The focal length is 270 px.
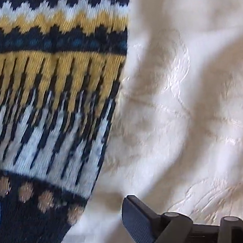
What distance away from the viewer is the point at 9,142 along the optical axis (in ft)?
0.561

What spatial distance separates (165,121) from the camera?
171mm

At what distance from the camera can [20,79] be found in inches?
7.21

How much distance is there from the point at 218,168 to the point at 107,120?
75 millimetres

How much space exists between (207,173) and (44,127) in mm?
106

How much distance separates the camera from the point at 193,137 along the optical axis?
16.5 centimetres

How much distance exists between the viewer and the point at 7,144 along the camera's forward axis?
171 mm

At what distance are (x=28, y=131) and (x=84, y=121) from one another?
0.037 m

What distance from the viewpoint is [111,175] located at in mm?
167

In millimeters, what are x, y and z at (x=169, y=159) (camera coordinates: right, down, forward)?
(30, 23, 166)

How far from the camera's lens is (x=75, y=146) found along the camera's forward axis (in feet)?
0.544

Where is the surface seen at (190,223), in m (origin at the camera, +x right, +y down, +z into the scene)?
(0.026, 0.035, 0.091)

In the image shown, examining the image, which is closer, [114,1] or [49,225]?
[49,225]

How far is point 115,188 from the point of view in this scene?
0.542 feet

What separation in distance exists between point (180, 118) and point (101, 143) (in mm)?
52

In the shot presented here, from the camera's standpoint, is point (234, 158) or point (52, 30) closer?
point (234, 158)

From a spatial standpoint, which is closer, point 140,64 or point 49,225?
point 49,225

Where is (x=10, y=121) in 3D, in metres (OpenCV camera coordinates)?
(-0.075, 0.000, 0.175)

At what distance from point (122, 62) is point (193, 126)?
6.1 centimetres

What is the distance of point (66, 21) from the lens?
0.630ft

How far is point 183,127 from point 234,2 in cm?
10.6
